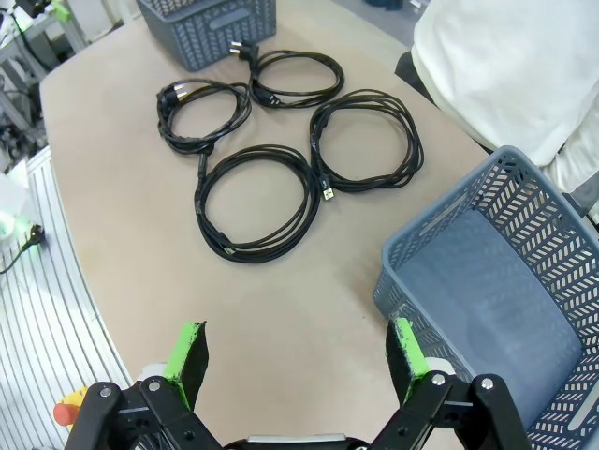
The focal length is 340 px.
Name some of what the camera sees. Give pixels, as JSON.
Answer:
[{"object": "cables", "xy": [257, 201]}]

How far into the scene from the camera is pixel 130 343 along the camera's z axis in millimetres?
375

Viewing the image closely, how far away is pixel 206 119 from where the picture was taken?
20.23 inches

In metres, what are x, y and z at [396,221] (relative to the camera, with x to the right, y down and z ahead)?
(0.126, -0.015, 0.429)

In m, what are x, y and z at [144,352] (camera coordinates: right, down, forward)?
(-0.191, 0.146, 0.371)

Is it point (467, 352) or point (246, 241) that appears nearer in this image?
point (467, 352)

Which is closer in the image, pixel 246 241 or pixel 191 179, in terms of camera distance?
pixel 246 241

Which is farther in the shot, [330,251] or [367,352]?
[330,251]

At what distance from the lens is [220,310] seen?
39.0 cm

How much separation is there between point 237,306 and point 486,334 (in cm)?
30.7

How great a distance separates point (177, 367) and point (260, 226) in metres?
0.336

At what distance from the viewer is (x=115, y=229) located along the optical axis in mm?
440

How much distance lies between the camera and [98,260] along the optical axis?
422mm

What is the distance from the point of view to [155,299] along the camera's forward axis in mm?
397

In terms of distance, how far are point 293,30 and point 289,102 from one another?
0.222 m

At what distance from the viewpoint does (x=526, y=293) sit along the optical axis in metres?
0.374

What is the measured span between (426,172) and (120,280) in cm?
45.2

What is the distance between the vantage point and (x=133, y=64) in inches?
23.51
